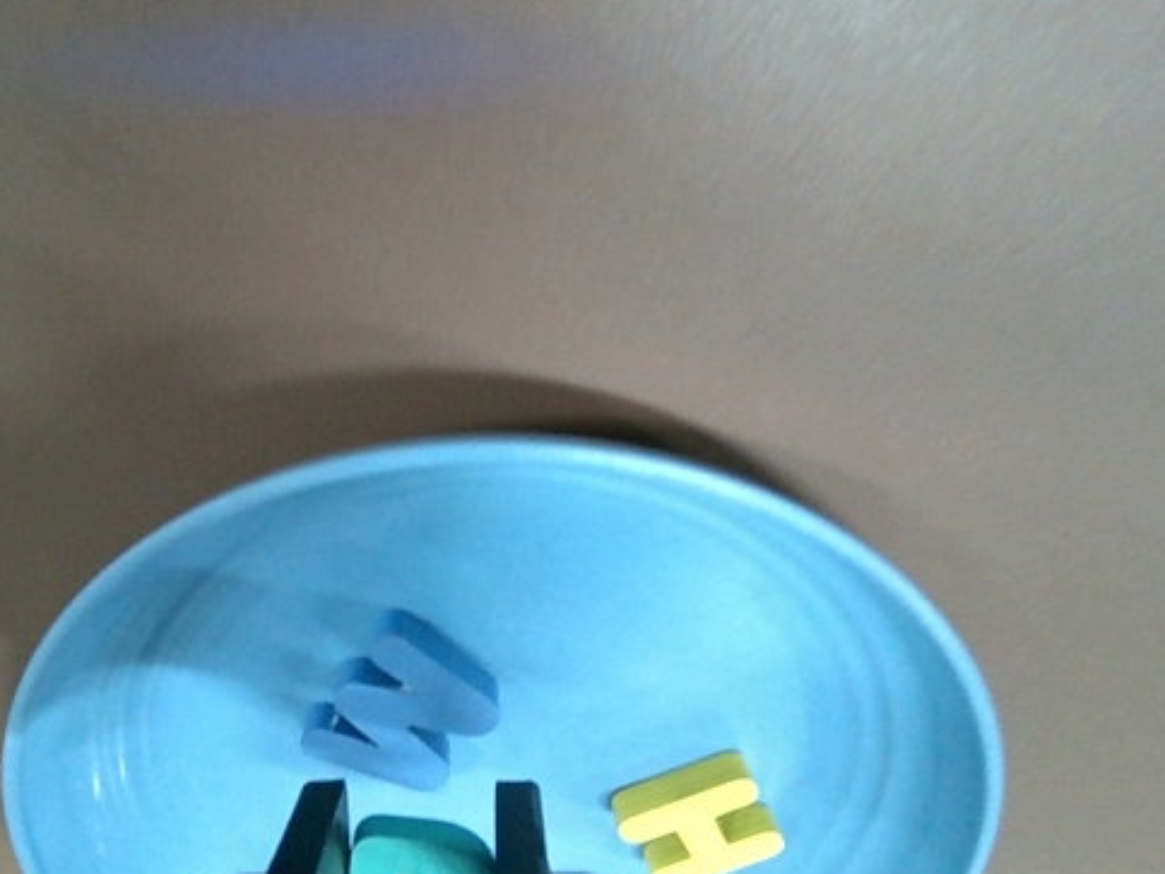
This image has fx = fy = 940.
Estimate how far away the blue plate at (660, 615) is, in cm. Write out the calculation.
True size ≈ 17.3 cm
Edges: (28, 669), (996, 731)
Apparent size = sqrt((996 - 28)^2 + (731 - 669)^2) = 970 px
Distance from the camera = focal length * true size / apparent size = 940 * 17.3 / 970 = 16.8 cm
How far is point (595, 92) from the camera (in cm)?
13.5
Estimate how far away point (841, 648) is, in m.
0.183
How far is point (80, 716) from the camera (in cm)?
18.0
